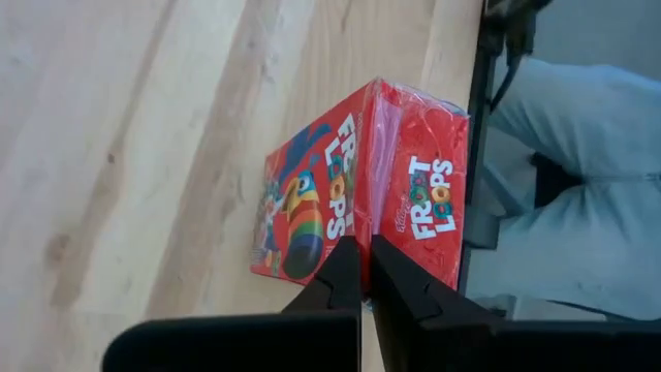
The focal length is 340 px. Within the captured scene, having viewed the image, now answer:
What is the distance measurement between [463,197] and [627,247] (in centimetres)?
63.2

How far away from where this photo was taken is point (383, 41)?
0.260m

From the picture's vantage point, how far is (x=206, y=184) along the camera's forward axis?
0.696ft

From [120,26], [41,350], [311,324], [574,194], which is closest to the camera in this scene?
[311,324]

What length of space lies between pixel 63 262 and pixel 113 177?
2.14 inches

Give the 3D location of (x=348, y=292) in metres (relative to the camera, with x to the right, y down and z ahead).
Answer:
(0.003, 0.021, 0.068)

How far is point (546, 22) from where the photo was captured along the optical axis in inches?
56.95

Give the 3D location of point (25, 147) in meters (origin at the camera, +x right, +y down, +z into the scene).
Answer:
(-0.177, -0.024, 0.190)

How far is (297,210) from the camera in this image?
5.75 inches

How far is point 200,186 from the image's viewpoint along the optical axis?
0.211 metres

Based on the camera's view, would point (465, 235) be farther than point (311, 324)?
Yes

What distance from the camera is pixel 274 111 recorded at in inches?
9.06

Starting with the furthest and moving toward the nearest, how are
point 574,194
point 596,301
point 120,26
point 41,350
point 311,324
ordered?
point 574,194, point 596,301, point 120,26, point 41,350, point 311,324

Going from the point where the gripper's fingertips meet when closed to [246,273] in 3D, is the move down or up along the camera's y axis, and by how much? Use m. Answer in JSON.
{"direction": "down", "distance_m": 0.034}

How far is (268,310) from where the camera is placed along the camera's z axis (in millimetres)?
211

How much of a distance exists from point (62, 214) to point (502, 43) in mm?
337

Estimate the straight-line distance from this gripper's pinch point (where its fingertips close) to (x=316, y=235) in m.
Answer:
0.025

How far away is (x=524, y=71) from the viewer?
63.4 centimetres

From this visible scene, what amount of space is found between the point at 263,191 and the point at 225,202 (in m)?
0.026

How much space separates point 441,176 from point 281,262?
0.080 m

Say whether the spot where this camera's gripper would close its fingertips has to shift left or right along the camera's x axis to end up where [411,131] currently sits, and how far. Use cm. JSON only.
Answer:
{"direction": "right", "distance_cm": 1.7}

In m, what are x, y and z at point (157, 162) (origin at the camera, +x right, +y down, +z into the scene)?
(-0.109, -0.017, 0.207)

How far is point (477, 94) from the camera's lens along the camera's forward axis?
10.88 inches

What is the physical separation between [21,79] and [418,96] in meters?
0.228

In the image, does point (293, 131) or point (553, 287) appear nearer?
point (293, 131)

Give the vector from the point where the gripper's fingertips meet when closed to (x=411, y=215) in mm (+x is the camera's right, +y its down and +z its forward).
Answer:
(16, -10, 3)

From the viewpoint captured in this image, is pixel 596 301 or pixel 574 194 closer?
pixel 596 301
